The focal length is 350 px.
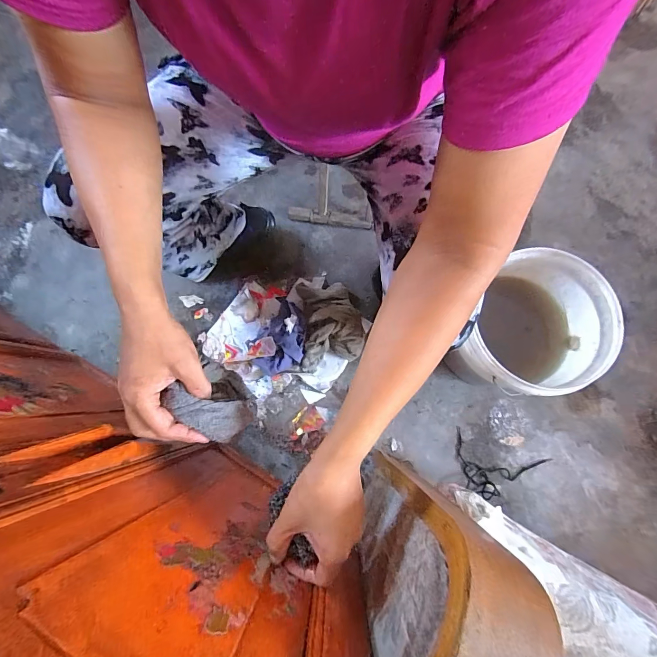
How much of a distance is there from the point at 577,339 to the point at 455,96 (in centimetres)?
61.7

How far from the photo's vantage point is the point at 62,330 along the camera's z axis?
0.834m

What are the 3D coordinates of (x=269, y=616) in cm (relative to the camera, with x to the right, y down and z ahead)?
(-4.7, 23.2, 28.1)

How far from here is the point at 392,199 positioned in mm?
427

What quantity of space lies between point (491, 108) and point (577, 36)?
0.047 meters

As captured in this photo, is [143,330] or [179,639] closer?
[179,639]

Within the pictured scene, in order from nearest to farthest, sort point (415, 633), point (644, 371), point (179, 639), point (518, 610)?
point (179, 639) < point (518, 610) < point (415, 633) < point (644, 371)

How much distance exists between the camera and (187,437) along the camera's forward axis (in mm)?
357

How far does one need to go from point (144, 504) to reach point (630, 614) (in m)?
0.634

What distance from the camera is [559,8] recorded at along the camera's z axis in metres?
0.167

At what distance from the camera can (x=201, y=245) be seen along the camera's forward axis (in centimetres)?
67.8

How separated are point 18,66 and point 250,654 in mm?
1409

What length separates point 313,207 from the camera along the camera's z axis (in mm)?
870

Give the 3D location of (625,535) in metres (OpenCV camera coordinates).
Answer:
(0.613, 0.427, 0.721)

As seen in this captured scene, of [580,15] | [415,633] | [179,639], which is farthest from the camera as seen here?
[415,633]

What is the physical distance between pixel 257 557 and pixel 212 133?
19.32 inches

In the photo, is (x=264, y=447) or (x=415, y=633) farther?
(x=264, y=447)

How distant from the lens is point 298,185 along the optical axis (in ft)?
2.895

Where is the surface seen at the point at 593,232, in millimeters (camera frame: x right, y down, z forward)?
(655, -238, 865)

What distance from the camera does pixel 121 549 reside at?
0.257m

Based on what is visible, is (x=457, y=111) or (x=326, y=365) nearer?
(x=457, y=111)

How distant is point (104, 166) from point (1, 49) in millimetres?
1060

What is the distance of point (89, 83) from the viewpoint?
0.314 meters
